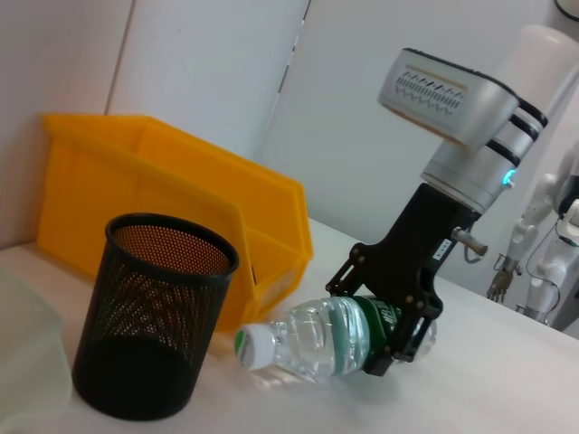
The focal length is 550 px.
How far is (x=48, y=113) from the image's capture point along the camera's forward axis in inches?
17.64

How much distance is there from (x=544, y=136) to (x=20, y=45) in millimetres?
663

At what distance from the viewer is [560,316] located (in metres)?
1.903

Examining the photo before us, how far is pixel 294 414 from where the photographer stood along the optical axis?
39.3cm

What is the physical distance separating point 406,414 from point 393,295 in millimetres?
95

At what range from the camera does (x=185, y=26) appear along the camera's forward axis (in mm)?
563

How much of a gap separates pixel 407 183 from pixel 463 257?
140mm

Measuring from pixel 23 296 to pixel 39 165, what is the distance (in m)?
0.172

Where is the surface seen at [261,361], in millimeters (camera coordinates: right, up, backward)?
(-16, -100, -388)

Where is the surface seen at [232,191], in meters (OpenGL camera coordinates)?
(-0.049, 0.027, -0.534)

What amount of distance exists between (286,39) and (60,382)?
636mm

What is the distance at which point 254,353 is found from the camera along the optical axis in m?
0.383

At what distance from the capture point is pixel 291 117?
0.869 metres

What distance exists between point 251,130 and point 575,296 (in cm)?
152.1

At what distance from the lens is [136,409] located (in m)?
0.331

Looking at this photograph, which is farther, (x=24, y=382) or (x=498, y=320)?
(x=498, y=320)

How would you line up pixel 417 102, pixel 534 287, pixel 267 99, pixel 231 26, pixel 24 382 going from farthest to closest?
pixel 534 287 → pixel 267 99 → pixel 231 26 → pixel 417 102 → pixel 24 382

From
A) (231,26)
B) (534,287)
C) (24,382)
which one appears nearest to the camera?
(24,382)

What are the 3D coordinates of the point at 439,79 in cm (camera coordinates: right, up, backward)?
(10.6, 9.6, -37.8)

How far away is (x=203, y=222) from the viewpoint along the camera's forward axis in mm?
409

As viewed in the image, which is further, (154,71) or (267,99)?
(267,99)

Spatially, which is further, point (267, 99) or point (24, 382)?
point (267, 99)

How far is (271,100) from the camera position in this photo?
857 mm
